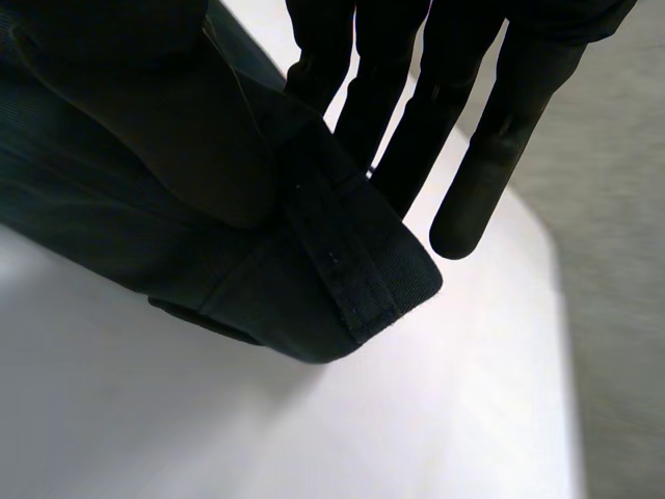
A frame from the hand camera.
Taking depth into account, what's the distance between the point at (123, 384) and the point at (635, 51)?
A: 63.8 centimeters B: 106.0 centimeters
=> A
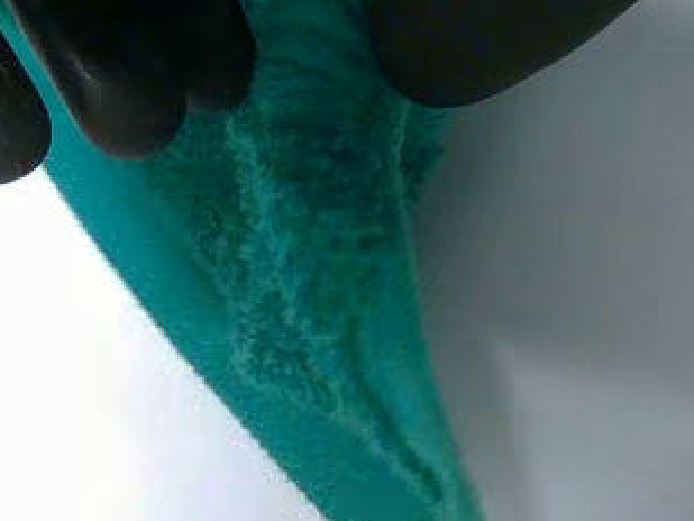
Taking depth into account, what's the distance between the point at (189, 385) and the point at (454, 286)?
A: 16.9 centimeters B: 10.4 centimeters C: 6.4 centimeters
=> C
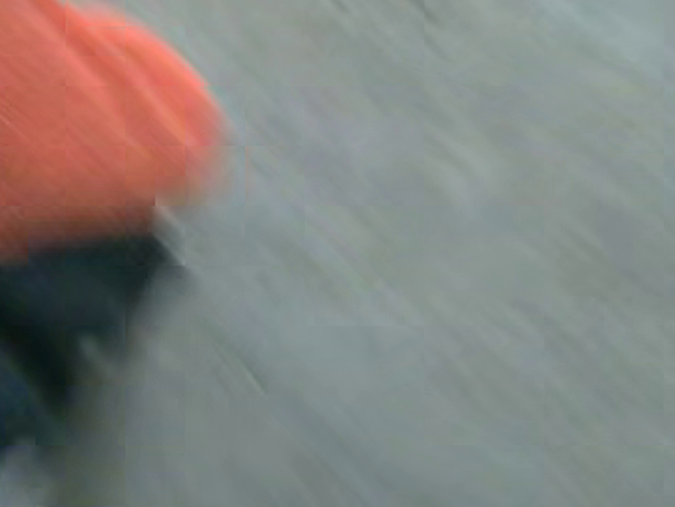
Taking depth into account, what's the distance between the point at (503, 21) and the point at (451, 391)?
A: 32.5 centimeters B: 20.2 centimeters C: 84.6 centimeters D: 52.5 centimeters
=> A
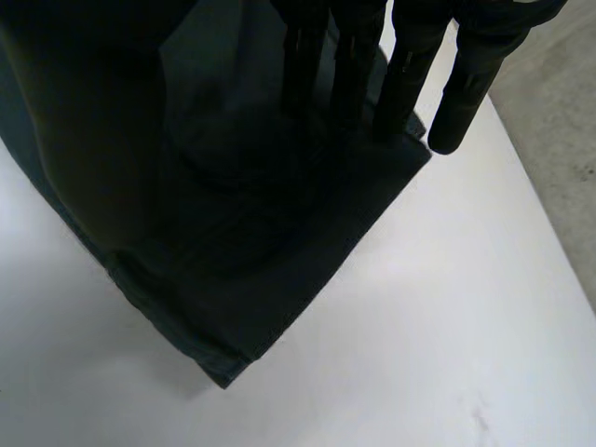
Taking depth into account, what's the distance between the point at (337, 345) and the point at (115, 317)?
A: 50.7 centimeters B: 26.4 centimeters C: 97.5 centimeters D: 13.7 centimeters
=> D
